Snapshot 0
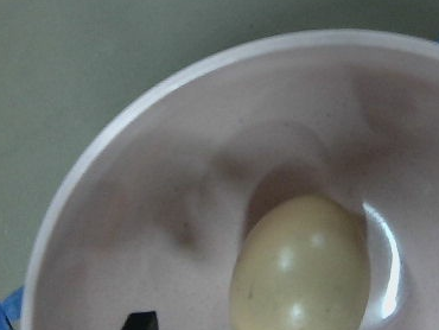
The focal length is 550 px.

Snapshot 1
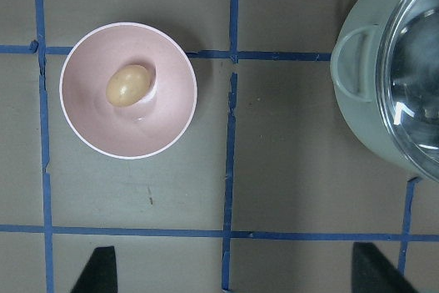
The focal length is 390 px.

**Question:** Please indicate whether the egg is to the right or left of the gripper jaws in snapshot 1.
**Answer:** left

